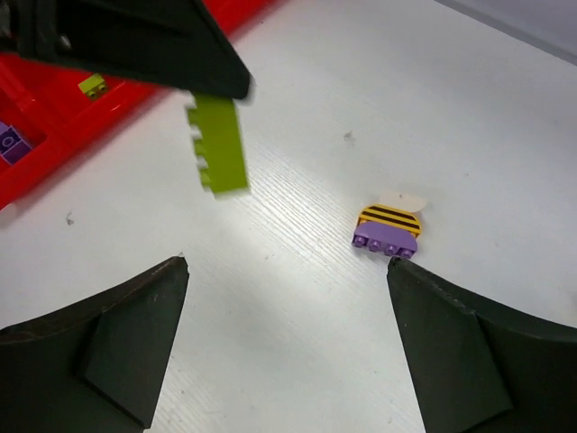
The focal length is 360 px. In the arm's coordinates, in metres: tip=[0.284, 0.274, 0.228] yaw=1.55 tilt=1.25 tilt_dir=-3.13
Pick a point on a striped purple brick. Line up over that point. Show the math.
Striped purple brick: at (388, 227)
Going straight down, the gripper lands at: (308, 322)
Gap right in the picture ≈ 0.082 m
Gap up in the picture ≈ 0.087 m
Picture right, in the arm's axes = (cos(yaw), sin(yaw)) = (cos(1.55), sin(1.55)) = (0.021, 1.000)
Picture up, in the arm's axes = (-sin(yaw), cos(yaw)) = (-1.000, 0.021)
Move = gap right × picture right + gap up × picture up = 0.082 × (0.021, 1.000) + 0.087 × (-1.000, 0.021) = (-0.085, 0.084) m
New position = tip + move = (0.284, 0.274) + (-0.085, 0.084) = (0.199, 0.358) m
Length of the move = √((-0.085)² + 0.084²) = 0.120 m
Lined up to begin with (within 0.02 m)? 0.120 ≥ 0.02, so no
